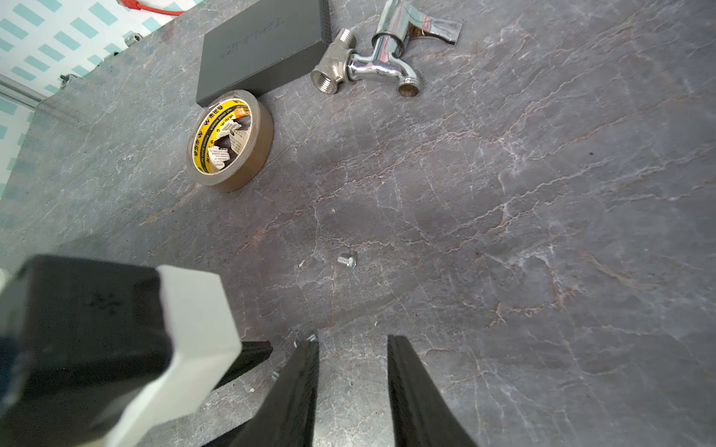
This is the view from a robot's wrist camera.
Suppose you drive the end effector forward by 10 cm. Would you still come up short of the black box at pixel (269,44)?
yes
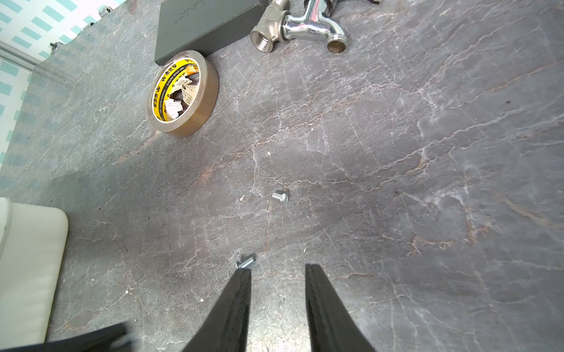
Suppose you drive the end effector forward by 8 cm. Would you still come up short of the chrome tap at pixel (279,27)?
yes
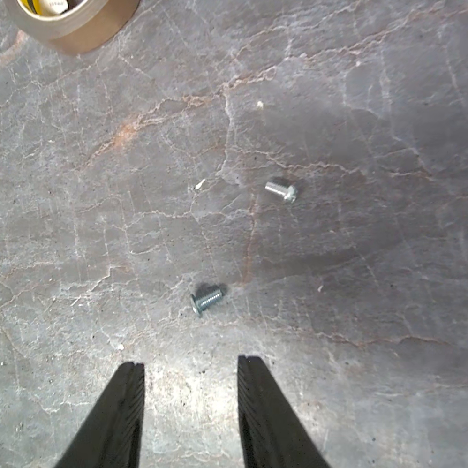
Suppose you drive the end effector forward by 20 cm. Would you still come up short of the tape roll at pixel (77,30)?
no
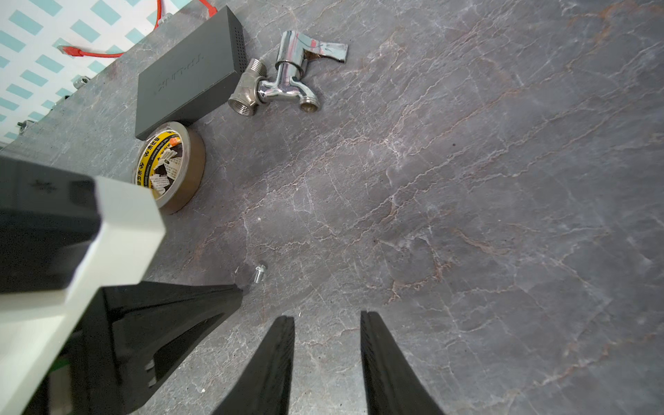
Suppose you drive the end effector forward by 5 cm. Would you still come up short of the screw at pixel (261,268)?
yes
